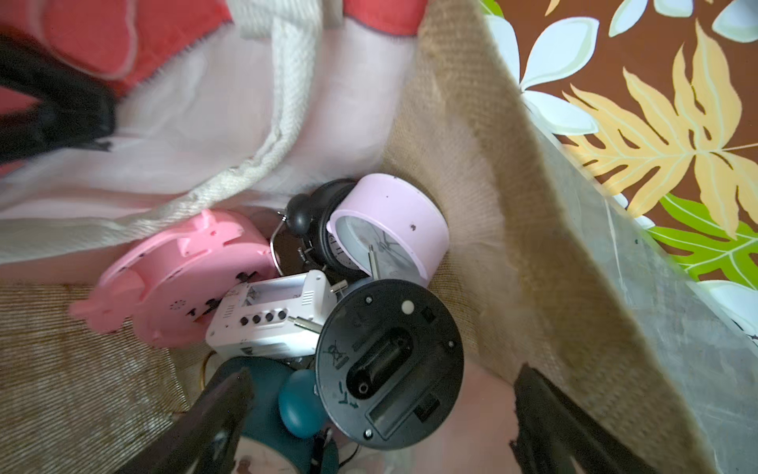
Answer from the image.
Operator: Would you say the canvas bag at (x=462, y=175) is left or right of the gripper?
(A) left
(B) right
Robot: (B)
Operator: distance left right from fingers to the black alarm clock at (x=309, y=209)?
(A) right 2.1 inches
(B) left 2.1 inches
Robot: (B)
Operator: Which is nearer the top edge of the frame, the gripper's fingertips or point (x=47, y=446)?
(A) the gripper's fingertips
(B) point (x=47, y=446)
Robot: (A)
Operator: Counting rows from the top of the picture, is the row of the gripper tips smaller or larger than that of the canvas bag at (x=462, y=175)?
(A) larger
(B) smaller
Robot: (A)
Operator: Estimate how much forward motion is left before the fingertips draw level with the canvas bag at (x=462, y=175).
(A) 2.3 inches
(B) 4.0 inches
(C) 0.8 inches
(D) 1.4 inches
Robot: (A)
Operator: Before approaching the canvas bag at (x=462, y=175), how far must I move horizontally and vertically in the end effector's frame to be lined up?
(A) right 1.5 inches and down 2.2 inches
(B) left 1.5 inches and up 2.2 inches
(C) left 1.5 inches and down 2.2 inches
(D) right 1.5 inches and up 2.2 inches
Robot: (D)
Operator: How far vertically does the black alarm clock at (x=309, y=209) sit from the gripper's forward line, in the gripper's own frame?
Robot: up 0.5 inches
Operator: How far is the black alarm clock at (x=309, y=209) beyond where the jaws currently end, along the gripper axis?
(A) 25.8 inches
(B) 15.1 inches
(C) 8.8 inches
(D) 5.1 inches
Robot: (D)
